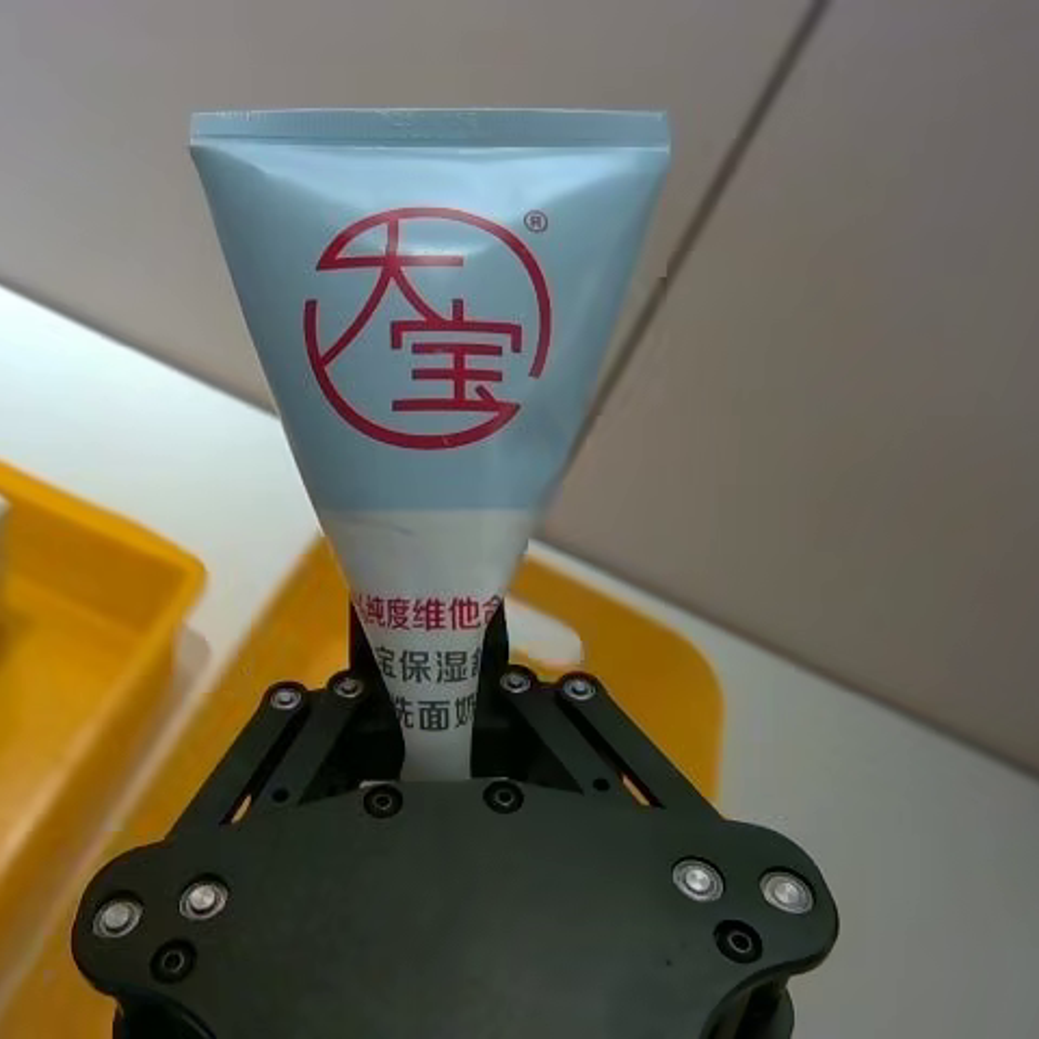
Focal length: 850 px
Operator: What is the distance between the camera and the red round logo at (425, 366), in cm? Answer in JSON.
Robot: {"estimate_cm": 12.7}
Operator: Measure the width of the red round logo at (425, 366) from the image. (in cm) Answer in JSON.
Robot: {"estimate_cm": 3.7}
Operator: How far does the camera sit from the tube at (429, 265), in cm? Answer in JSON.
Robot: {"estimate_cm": 12.3}
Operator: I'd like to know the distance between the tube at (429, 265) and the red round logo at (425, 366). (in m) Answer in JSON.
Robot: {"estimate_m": 0.015}
